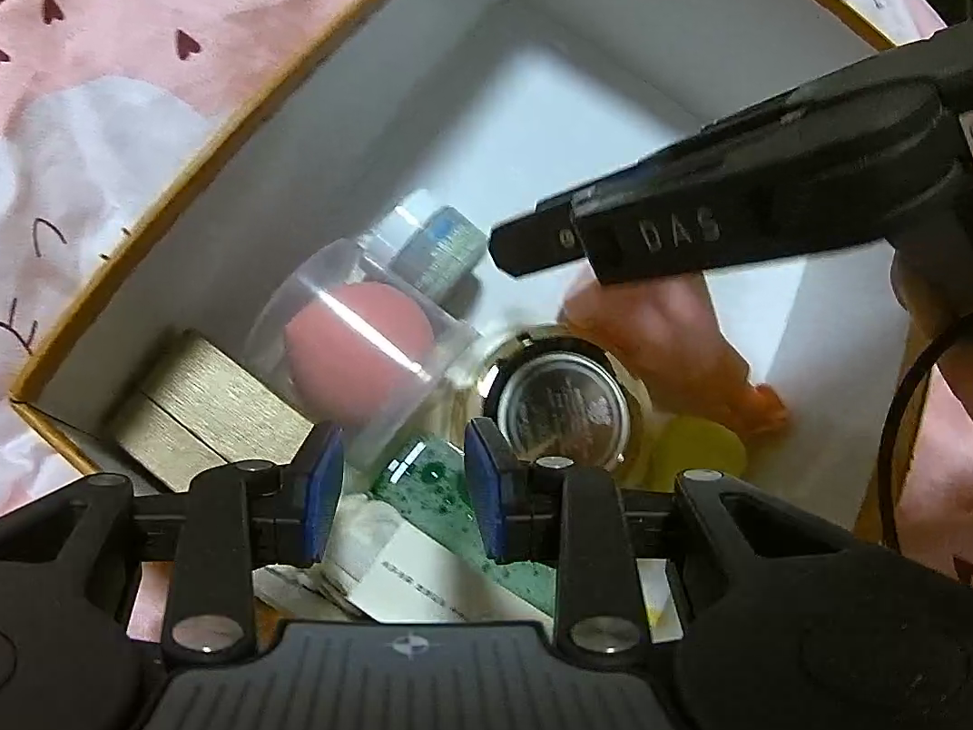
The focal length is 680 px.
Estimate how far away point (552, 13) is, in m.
0.335
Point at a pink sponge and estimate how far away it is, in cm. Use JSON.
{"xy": [352, 347], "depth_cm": 21.5}
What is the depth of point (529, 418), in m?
0.237
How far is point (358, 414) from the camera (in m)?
0.207
